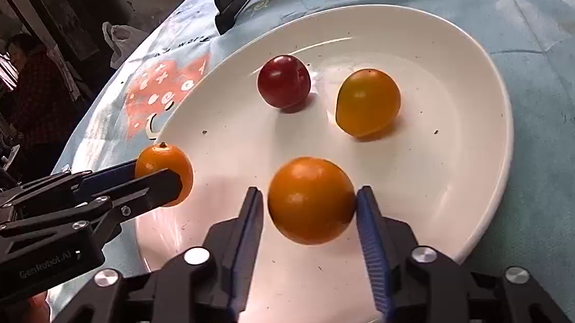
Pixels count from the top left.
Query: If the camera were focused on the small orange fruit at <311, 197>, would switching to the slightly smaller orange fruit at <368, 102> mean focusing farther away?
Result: yes
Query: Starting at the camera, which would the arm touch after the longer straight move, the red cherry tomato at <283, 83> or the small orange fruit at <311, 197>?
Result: the red cherry tomato
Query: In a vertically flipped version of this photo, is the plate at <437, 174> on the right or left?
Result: right
